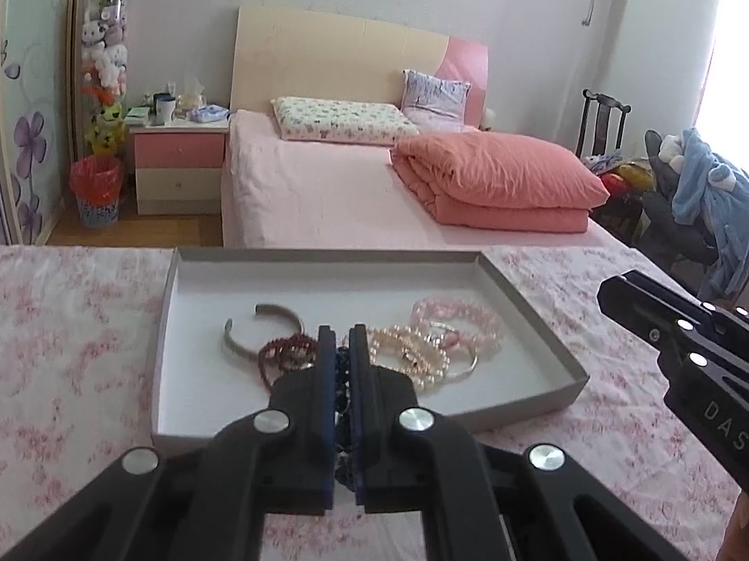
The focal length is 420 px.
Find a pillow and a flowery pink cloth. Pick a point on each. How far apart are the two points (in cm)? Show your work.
Pillow: pixel (302, 118), depth: about 181.0 cm
Flowery pink cloth: pixel (13, 405), depth: about 21.3 cm
Difference across the image: about 64.4 cm
Depth difference = 181.0 - 21.3 = 159.7 cm
Straight-line distance = sqrt(difference across the image^2 + depth difference^2) = sqrt(64.4^2 + 159.7^2) = 172.2 cm
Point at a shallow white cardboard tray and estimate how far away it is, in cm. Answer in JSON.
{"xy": [204, 387], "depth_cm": 27.6}
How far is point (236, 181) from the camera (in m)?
1.475
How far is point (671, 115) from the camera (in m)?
2.050
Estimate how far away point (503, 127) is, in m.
2.671
